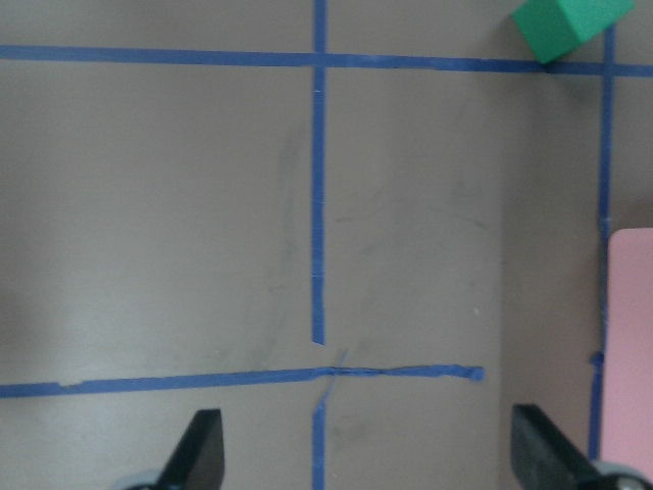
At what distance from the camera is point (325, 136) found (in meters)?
0.354

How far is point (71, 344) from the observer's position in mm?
340

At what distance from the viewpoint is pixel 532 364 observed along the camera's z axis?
0.390 metres

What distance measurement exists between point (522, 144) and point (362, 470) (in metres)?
0.288

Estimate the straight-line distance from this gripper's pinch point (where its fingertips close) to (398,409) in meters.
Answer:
0.232

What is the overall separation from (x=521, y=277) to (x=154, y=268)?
11.23 inches

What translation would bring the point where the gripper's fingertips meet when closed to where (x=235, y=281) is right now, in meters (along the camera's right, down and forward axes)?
(-0.081, -0.032, 0.192)

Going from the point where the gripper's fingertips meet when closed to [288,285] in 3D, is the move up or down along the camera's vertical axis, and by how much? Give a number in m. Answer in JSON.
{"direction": "up", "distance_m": 0.029}

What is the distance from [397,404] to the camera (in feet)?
1.235

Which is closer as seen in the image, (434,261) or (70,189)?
(70,189)

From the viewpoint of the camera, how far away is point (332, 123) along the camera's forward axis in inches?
13.92

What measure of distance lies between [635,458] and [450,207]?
239 mm

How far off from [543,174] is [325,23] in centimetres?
20.6

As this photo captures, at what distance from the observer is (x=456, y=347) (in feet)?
1.246

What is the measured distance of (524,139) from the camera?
375 mm

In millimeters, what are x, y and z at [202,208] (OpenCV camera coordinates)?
(-91, -28, 345)

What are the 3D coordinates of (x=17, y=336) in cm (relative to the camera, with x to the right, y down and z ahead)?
(-22.0, 6.4, 33.4)

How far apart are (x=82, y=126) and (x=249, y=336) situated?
191 mm

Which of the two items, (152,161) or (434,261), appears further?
(434,261)

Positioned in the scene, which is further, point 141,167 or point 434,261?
point 434,261

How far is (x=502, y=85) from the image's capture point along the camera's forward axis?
0.369 metres

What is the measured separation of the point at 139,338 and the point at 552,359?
1.077 feet

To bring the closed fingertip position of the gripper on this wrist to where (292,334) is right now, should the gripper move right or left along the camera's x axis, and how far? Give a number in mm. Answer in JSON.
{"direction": "left", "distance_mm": 39}

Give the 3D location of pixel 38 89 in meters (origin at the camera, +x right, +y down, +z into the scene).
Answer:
(-0.199, -0.108, 0.324)

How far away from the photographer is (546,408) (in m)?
0.395
